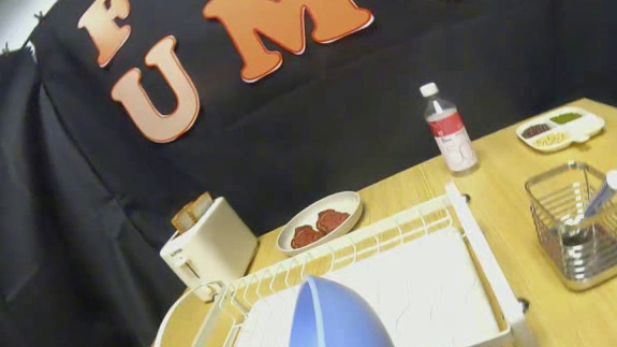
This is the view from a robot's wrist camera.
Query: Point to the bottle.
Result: (449, 131)
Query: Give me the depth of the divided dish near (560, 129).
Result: ~55.6 cm
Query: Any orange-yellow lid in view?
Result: nope
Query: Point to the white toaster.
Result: (208, 247)
